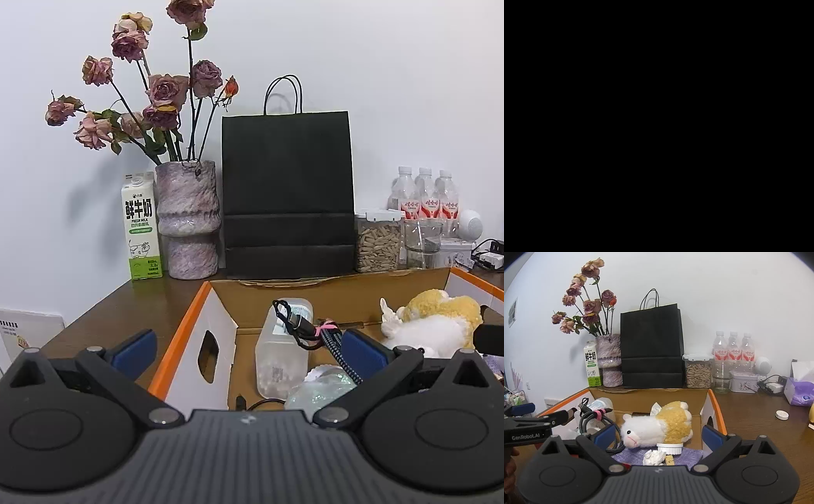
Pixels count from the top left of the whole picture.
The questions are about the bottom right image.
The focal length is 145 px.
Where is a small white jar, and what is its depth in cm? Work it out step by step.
Pixel: (669, 448)
Opposite edges: (657, 448), (682, 449)
Size in the image = sqrt((682 - 657)^2 + (449 - 448)^2) = 25 px
True size: about 3.7 cm
Depth = focal length * true size / size in the image = 145 * 3.7 / 25 = 21.5 cm
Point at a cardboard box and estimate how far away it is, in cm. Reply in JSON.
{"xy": [714, 401], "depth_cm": 24.4}
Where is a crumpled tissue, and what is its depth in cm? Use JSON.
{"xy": [654, 457], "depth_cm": 18.4}
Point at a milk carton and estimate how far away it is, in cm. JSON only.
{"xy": [592, 366], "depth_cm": 65.7}
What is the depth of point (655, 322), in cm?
50.5
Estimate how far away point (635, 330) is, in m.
0.538
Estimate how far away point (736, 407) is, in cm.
37.1
